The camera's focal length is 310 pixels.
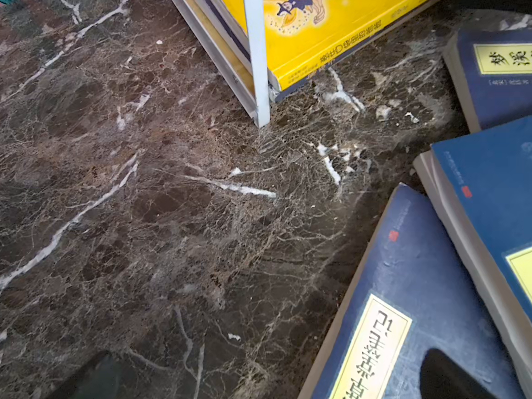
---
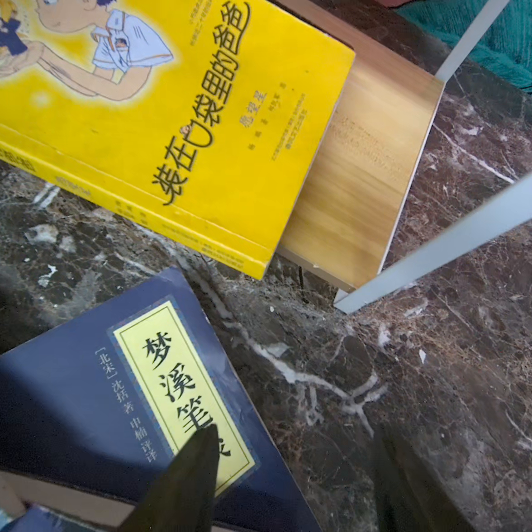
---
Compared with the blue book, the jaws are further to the right in the image.
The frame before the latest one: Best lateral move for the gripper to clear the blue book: left.
